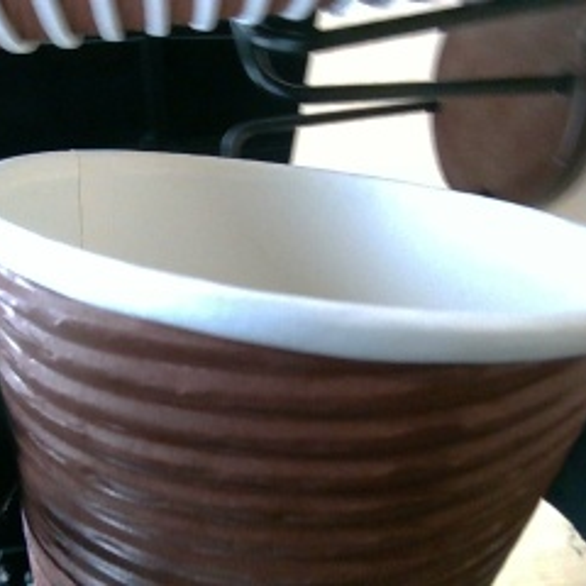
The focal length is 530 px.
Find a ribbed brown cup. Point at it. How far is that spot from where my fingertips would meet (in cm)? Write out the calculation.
Where the fingertips would meet: at (262, 323), depth ≈ 11.2 cm
Ribbed brown cup: at (235, 462), depth ≈ 5.0 cm
Forward = object depth - fingertip depth = 5.0 - 11.2 = -6.2 cm
Right of the fingertips ≈ -0.7 cm
Down from the fingertips ≈ 0.9 cm
Straight-line distance = √(forward² + right² + down²) = √((-6.2)² + (-0.7)² + 0.9²) = 6.3 cm
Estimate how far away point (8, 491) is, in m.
0.080
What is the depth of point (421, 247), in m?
0.118
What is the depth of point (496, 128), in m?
0.235
